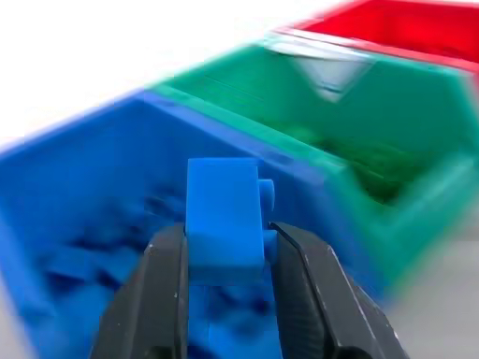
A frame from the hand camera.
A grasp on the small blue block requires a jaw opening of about 19 millimetres.
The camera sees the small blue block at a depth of 93 millimetres.
